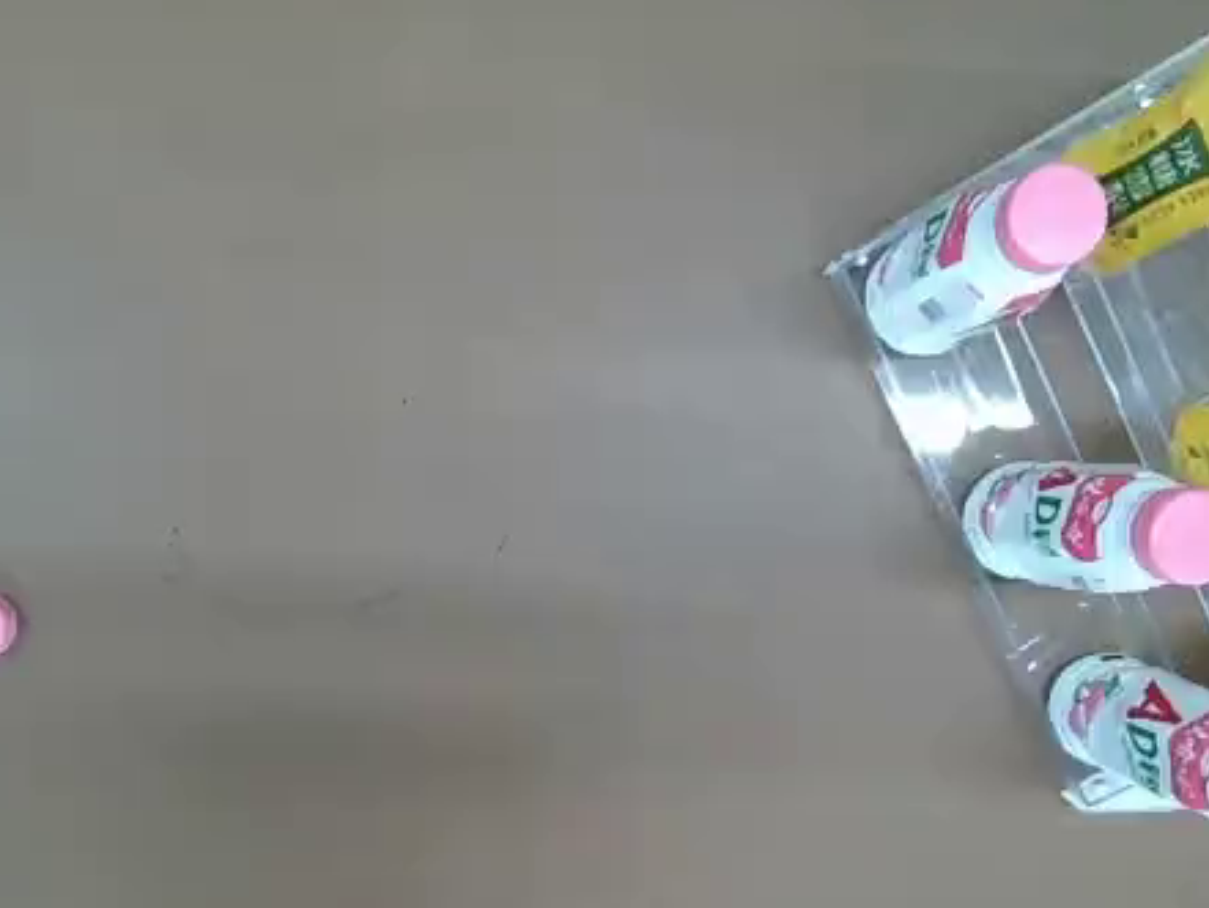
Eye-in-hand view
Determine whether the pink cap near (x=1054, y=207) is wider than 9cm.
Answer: no
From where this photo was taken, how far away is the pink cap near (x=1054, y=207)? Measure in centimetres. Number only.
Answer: 40.2
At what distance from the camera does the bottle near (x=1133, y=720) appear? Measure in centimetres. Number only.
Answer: 52.3
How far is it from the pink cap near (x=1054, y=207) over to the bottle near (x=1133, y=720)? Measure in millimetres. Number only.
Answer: 259
